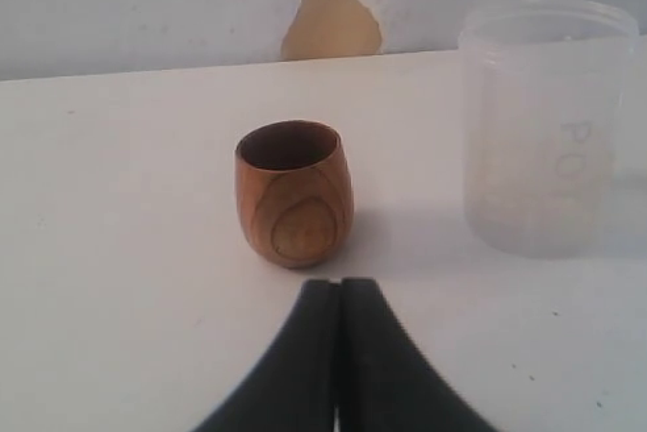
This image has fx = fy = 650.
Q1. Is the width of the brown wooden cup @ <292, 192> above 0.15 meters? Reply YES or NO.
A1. NO.

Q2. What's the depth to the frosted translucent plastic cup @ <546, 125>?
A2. Approx. 0.360 meters.

